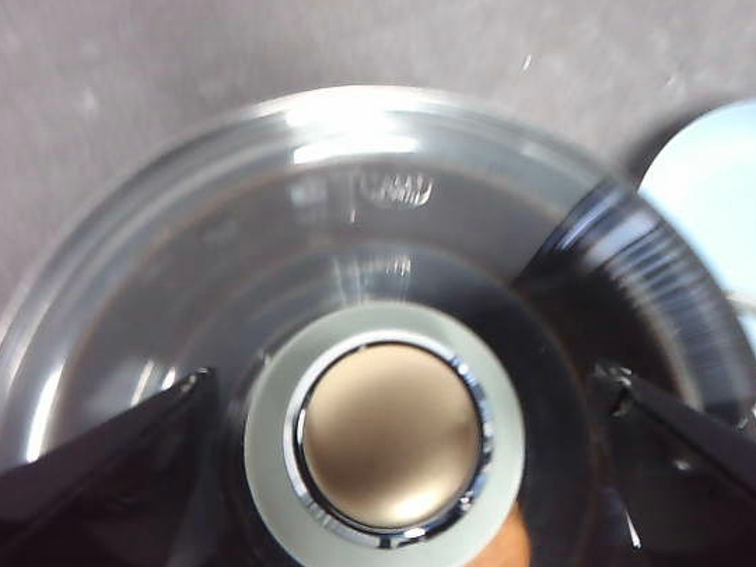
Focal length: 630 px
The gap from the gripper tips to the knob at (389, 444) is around 17 millimeters.
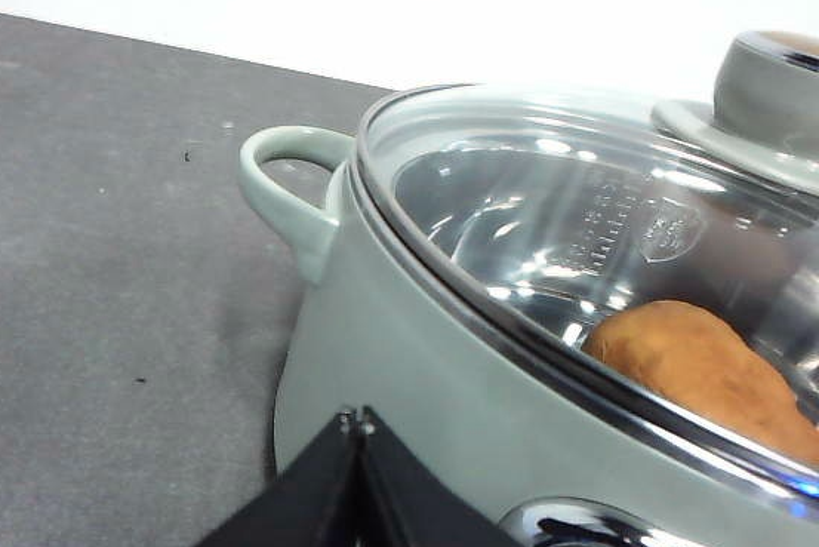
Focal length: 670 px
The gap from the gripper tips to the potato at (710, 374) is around 134 millimeters.
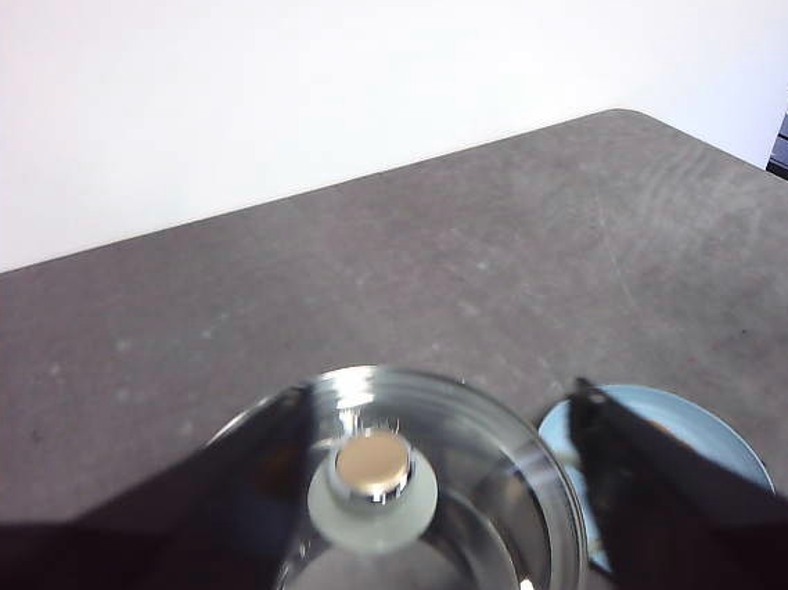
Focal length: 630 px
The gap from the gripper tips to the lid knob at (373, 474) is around 202 millimeters.
